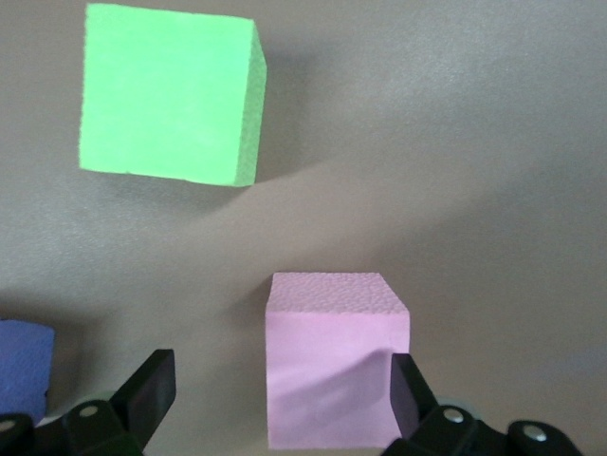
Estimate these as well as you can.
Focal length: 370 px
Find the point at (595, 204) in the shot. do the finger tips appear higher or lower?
The finger tips are lower in the shot.
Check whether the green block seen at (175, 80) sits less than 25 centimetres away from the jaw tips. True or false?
True
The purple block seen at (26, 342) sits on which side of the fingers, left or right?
From what I can see, left.
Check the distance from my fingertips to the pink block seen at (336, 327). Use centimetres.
3.6 centimetres from the fingertips.
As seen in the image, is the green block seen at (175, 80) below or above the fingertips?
In the image, the green block seen at (175, 80) is above the fingertips.
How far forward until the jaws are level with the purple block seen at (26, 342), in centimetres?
2.3 centimetres more.
